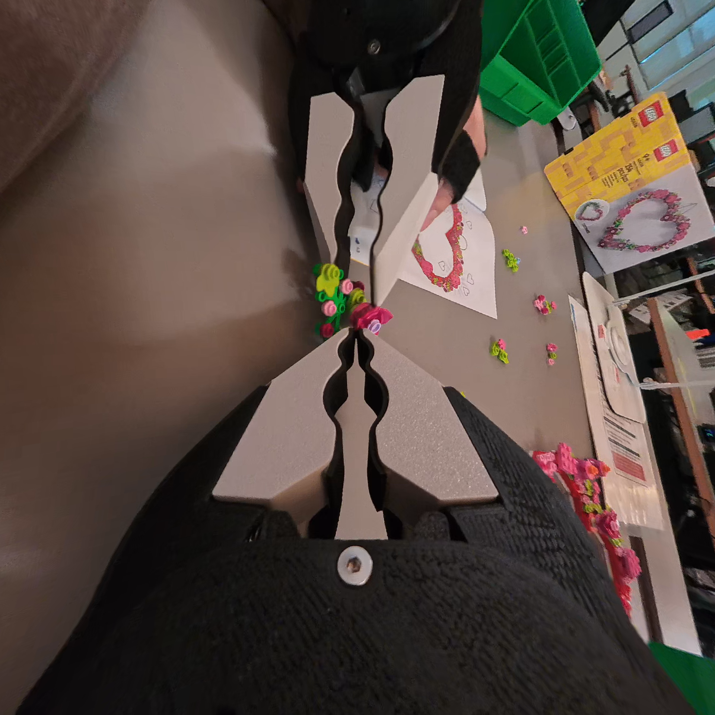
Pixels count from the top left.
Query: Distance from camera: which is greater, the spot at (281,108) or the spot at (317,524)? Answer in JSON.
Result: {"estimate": "spot at (281,108)"}
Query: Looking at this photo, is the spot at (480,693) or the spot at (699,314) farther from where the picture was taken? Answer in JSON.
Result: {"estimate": "spot at (699,314)"}
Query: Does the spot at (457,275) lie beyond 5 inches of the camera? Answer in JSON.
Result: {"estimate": true}
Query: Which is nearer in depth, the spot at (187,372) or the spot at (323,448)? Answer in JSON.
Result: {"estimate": "spot at (323,448)"}
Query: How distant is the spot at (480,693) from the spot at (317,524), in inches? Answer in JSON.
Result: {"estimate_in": 4.5}
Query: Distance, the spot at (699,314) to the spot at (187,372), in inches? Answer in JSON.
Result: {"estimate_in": 231.1}
